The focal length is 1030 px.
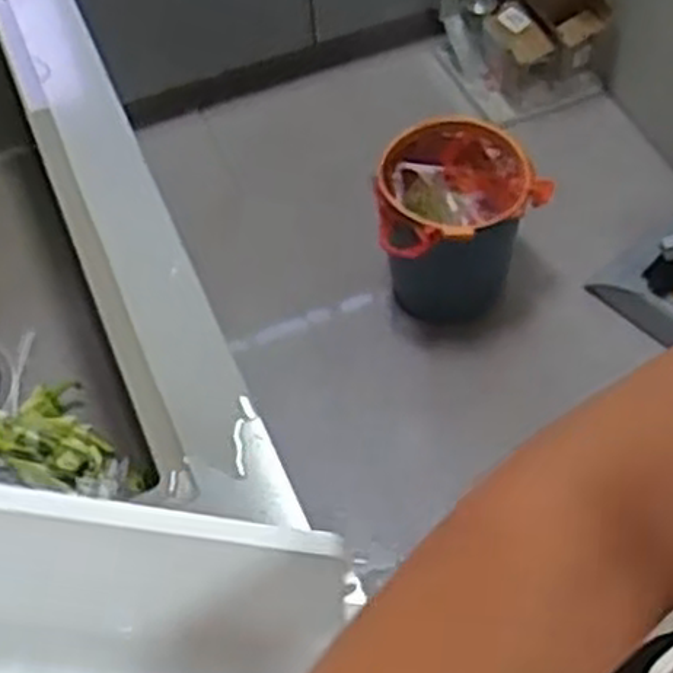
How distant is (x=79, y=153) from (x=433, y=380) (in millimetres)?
1017

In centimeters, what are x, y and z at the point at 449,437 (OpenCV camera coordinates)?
(20.8, 18.4, 186.9)

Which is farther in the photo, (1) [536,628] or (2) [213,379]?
(2) [213,379]

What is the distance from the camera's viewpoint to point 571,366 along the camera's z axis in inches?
72.62

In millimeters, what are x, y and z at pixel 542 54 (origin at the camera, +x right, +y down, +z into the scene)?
(445, -607, 2177)

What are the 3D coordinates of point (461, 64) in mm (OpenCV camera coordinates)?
(282, -611, 2284)

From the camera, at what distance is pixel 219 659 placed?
23.62 inches

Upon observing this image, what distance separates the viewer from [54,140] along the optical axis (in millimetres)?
954

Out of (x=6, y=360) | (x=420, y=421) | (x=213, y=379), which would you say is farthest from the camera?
(x=420, y=421)

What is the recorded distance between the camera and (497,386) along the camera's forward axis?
1.859 metres

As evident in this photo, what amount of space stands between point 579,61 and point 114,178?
1.578 m

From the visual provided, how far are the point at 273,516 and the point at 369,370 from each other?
105.2 centimetres

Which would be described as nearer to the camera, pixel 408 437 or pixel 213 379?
pixel 213 379

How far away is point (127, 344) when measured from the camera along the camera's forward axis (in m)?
0.852

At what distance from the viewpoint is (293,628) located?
60.5 cm

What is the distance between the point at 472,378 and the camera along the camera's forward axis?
73.17 inches

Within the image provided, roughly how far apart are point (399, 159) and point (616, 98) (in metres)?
0.849

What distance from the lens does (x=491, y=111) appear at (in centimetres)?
233.4

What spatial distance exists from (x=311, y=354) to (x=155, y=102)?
0.708 m

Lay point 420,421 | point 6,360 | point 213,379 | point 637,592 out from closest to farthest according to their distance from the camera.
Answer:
point 637,592 < point 213,379 < point 6,360 < point 420,421

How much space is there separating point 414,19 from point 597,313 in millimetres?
859

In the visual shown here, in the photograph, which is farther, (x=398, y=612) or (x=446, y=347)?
(x=446, y=347)

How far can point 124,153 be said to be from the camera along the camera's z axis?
1005 mm
